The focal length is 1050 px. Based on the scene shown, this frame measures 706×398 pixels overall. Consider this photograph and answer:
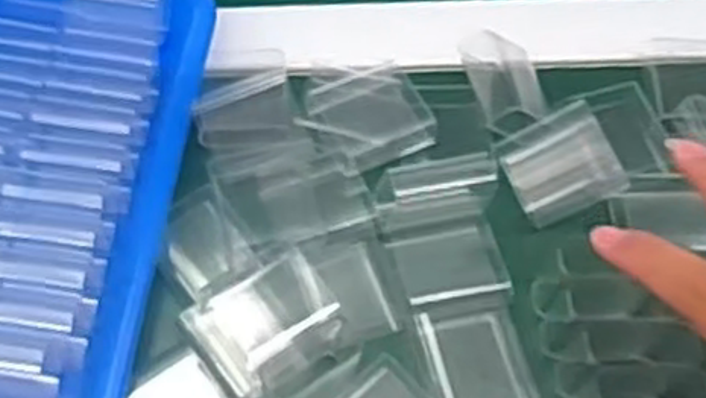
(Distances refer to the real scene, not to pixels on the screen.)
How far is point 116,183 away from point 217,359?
0.093 meters

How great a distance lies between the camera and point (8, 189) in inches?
17.57

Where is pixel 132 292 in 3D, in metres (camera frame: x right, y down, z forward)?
(-0.090, 0.039, 0.427)

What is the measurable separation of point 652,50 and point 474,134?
10.1 centimetres

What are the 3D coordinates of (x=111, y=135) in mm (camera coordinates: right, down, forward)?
(-110, -29, 469)

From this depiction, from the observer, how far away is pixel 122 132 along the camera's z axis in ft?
1.547

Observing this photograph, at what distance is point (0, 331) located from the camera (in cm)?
43.1

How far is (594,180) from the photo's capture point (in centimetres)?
48.4

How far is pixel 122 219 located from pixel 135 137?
4.1cm

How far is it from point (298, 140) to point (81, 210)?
10.4 cm

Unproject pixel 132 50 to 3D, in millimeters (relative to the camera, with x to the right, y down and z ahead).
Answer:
(-103, -69, 482)

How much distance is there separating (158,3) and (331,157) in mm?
110

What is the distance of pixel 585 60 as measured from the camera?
20.55 inches

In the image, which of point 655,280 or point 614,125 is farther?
point 614,125

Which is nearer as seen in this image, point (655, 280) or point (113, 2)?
point (655, 280)

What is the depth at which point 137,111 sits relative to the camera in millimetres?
476

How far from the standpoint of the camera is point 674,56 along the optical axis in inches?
20.80

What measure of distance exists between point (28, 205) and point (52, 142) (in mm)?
32

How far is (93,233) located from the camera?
45.4 centimetres

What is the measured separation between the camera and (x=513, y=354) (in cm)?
45.4
